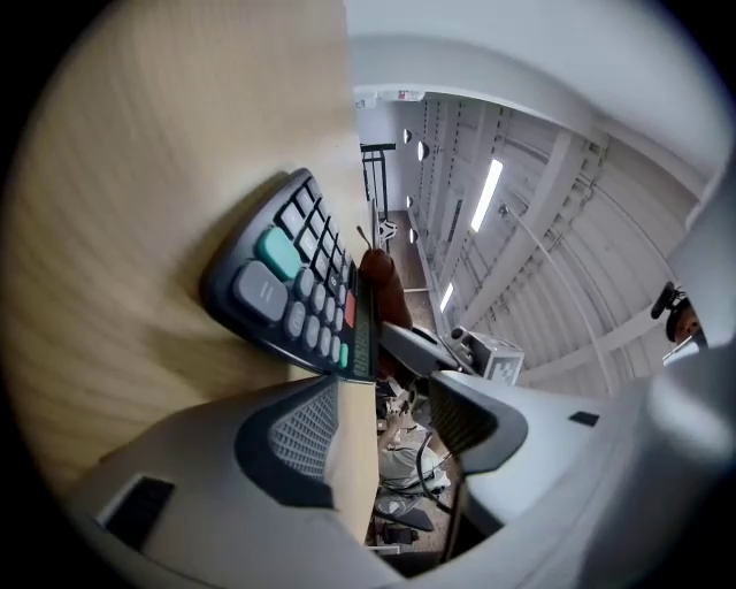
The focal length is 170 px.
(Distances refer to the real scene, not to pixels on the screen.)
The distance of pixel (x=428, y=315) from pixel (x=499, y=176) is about 145 in.
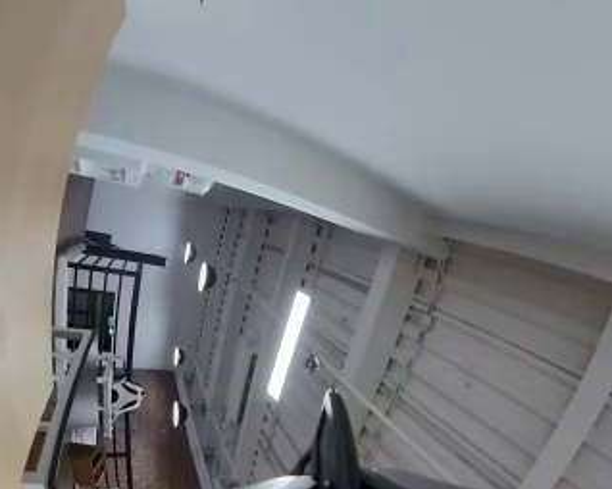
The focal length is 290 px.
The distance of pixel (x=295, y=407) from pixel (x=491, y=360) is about 100 in.
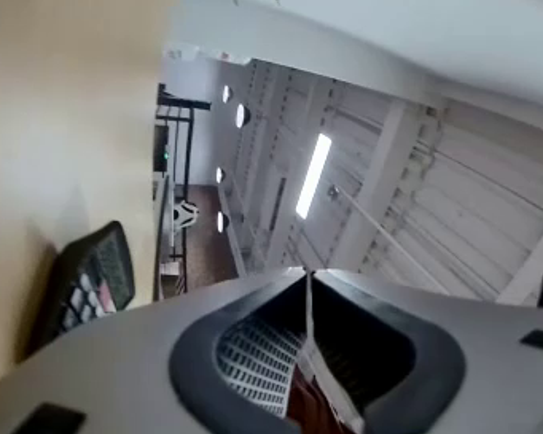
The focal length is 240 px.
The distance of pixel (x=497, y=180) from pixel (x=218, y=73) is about 214 in.
